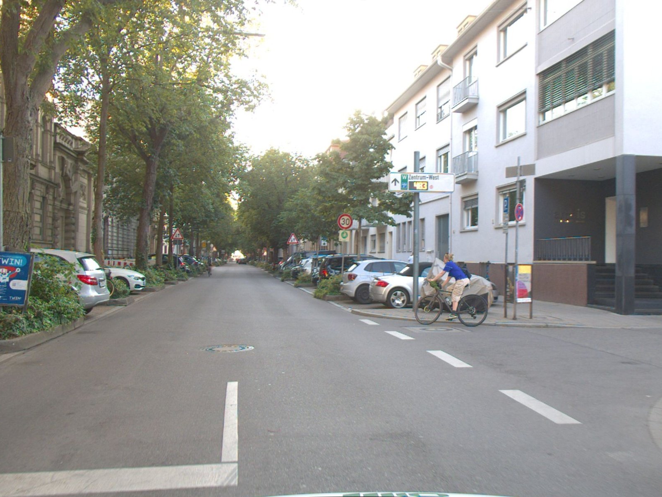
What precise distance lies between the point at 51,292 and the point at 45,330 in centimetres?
142

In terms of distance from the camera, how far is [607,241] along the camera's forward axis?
74.0ft

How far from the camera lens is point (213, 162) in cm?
3549

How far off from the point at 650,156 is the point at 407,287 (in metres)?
7.51

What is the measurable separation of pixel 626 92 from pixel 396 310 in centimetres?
837

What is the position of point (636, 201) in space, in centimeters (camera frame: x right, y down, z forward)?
(806, -119, 1731)

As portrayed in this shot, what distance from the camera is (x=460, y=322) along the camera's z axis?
1519cm

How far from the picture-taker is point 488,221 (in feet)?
88.3

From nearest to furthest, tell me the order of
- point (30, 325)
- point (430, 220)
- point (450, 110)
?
point (30, 325) → point (450, 110) → point (430, 220)

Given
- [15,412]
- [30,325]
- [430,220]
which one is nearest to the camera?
[15,412]

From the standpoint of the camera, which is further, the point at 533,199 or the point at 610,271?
the point at 533,199

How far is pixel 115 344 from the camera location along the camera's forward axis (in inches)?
467

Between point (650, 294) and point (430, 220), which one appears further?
point (430, 220)

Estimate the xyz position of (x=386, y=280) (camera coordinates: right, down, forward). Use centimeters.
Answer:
(166, 92, 2004)

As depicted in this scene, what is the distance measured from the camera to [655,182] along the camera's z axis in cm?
2001

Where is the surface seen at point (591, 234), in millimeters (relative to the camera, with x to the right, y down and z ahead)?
(9089, -455, 22883)

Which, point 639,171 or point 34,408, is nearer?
point 34,408

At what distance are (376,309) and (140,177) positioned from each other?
798 inches

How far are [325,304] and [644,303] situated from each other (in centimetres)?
1023

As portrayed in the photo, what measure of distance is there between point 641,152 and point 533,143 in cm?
566

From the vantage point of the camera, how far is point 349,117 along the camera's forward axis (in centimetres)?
2536

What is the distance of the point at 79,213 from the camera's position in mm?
41165

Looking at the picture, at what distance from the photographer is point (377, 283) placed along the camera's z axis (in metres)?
20.4
